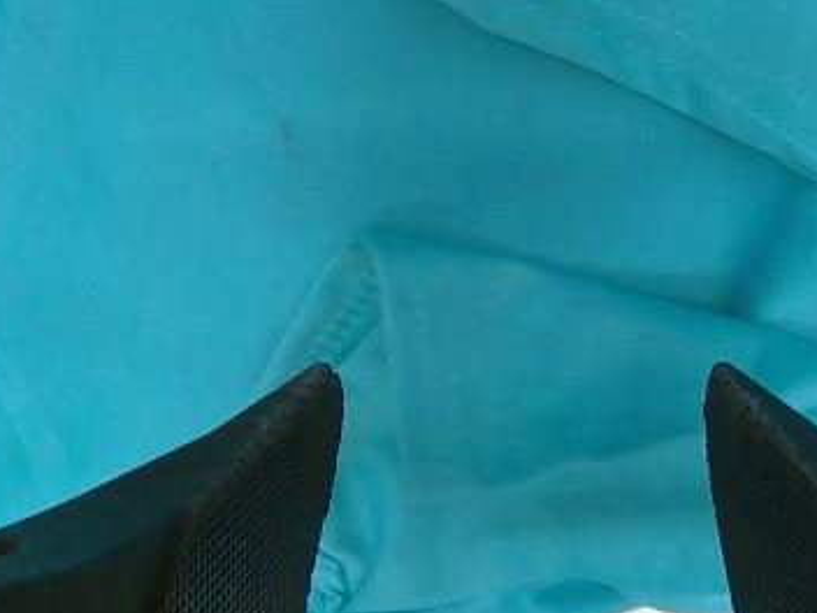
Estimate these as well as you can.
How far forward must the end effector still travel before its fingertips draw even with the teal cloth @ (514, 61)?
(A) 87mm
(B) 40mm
A
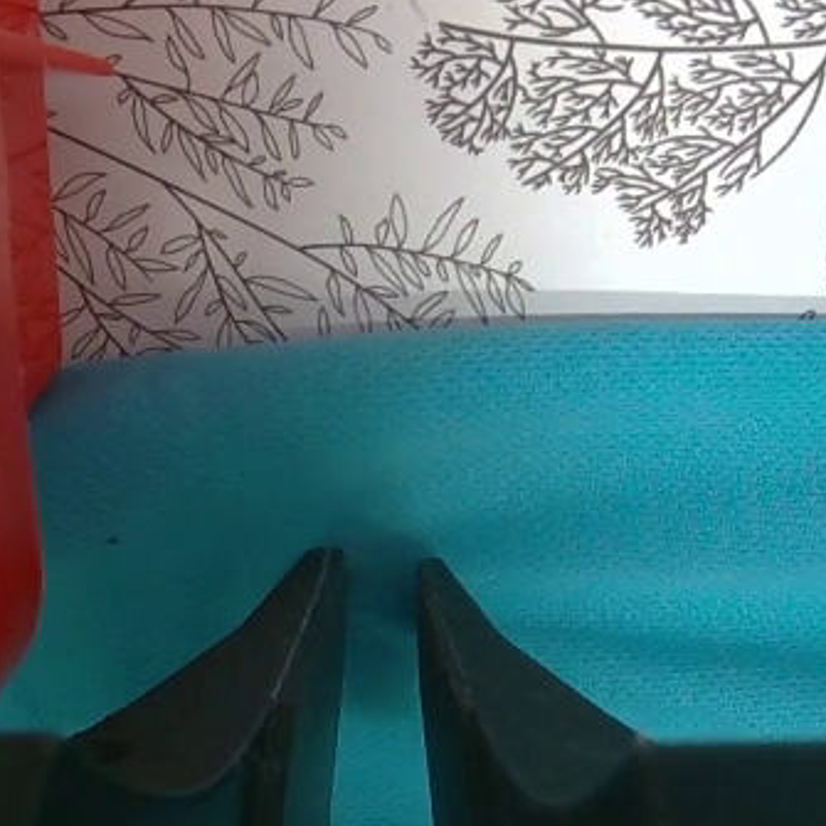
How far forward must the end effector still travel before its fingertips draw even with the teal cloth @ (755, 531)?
5mm
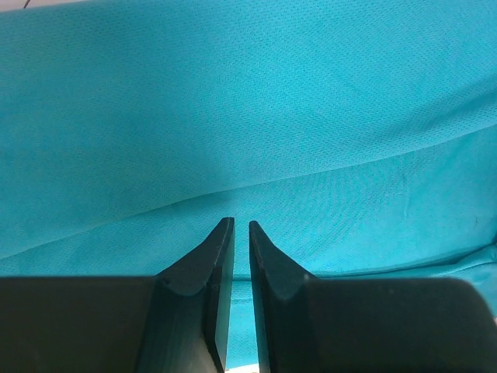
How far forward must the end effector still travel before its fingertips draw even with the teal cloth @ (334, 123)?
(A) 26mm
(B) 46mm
B
